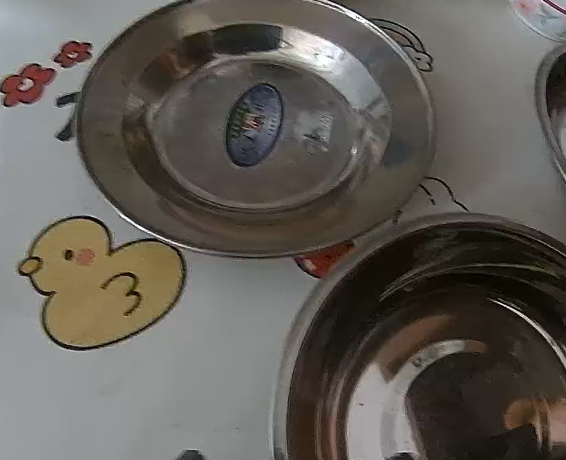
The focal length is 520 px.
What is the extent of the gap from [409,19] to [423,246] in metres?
0.172

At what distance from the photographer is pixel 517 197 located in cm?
23.8

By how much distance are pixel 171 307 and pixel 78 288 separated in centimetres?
4.1

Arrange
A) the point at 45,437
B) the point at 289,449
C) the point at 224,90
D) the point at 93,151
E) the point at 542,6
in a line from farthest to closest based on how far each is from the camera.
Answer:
the point at 542,6, the point at 224,90, the point at 93,151, the point at 45,437, the point at 289,449

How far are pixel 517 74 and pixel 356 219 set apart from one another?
0.165 meters

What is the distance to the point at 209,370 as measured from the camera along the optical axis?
0.189 m

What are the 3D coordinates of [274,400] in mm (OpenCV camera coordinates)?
(-3, 54, 157)

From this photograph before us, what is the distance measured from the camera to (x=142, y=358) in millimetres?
189

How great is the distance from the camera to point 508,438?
0.178 m

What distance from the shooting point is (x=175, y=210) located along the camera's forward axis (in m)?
0.204

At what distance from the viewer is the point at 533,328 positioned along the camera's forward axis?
199mm

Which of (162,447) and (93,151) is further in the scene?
(93,151)

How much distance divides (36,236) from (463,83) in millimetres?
232

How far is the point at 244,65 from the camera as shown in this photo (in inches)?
10.17

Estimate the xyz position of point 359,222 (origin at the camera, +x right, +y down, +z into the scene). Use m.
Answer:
(0.030, -0.003, 0.204)

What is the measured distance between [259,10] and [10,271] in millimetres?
175

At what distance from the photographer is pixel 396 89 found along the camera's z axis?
0.240m

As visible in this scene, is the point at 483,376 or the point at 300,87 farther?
the point at 300,87

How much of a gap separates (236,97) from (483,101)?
133 mm

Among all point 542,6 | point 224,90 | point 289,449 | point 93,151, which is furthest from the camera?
point 542,6

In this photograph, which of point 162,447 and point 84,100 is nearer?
point 162,447

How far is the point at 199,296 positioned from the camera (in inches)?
7.95

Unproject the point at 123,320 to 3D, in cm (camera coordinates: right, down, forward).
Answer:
(-6.3, 3.4, 19.5)
